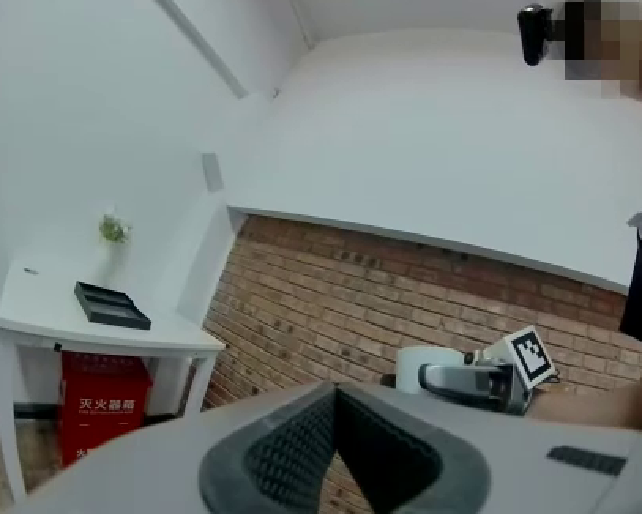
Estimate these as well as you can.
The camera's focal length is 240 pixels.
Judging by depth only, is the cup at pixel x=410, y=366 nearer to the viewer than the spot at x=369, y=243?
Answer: Yep.
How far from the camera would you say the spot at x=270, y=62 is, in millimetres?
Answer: 1408
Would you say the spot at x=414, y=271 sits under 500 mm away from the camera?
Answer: Nope.
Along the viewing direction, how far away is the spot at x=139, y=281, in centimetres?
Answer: 109.5
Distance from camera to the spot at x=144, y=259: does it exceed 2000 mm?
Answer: Nope.
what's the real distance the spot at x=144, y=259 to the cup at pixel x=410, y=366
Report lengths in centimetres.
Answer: 134.4
